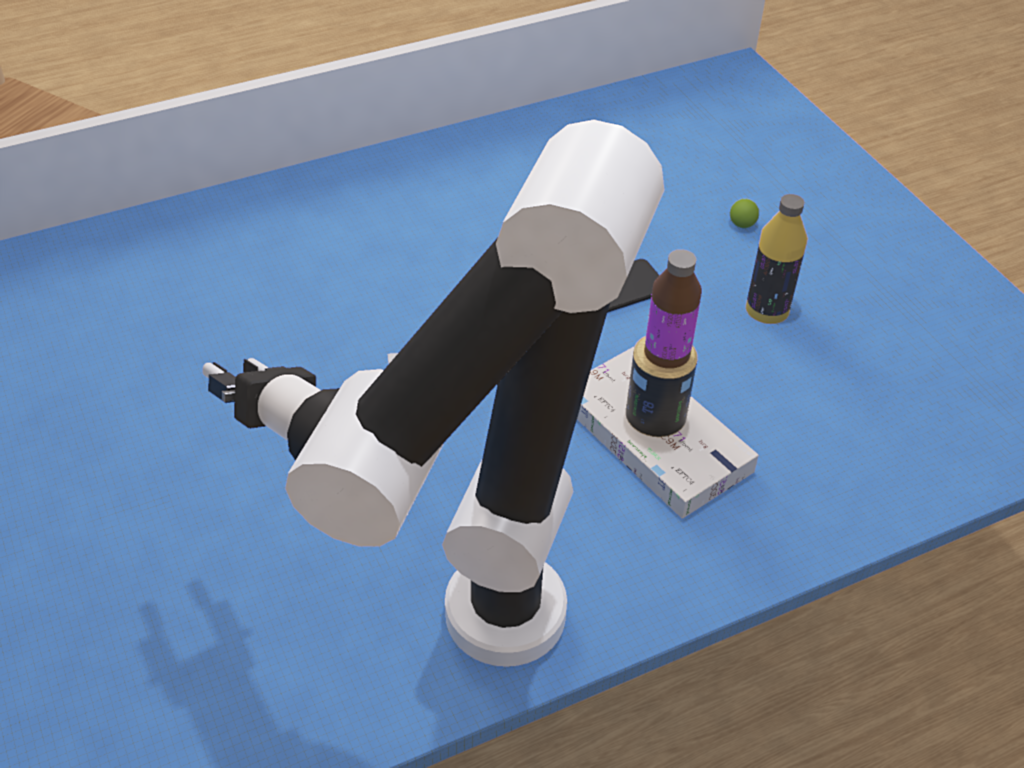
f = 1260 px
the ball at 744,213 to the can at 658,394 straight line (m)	0.46
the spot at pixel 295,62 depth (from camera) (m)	3.27
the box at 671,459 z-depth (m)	1.48
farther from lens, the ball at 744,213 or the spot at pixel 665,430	ball at 744,213
